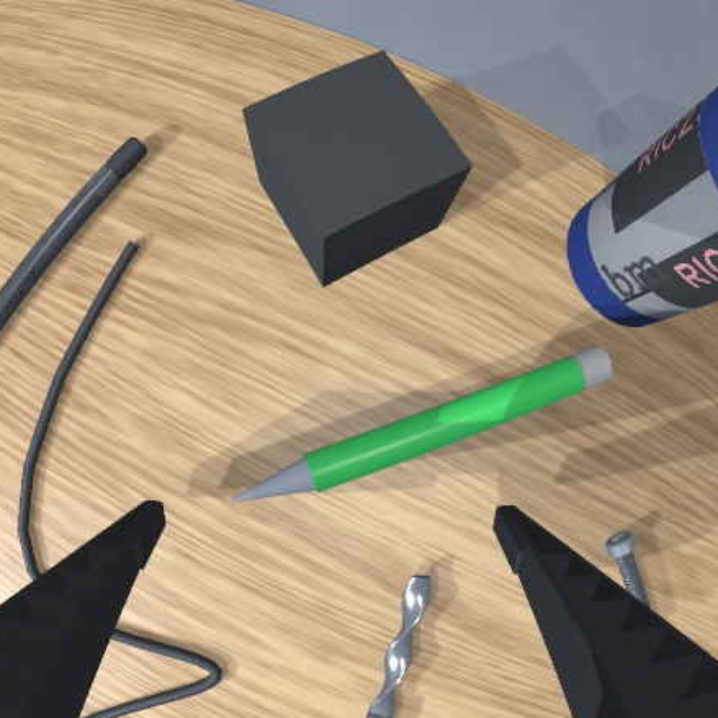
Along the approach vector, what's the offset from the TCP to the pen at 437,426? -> 1.2 centimetres
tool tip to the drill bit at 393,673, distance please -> 5.1 centimetres
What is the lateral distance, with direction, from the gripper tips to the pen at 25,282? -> Left: 9.3 centimetres
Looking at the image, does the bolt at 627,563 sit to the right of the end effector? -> Yes
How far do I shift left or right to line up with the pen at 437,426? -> Right: 2.8 centimetres
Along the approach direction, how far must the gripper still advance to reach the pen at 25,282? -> 3.0 centimetres
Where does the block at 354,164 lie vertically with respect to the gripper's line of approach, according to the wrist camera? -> Up: 8.5 centimetres
